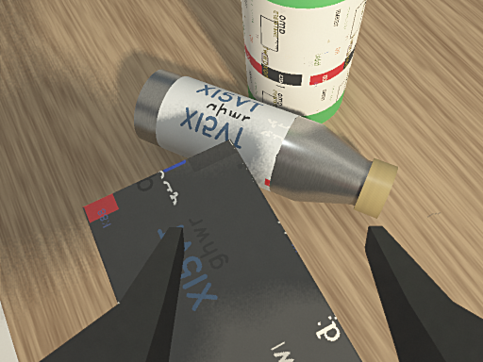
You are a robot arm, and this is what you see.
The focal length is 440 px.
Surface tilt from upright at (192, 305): 90 deg
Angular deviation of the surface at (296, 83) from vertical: 0 deg
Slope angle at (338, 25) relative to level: 90 deg
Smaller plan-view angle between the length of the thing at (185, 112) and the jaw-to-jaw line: 26 deg
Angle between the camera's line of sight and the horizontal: 63 deg
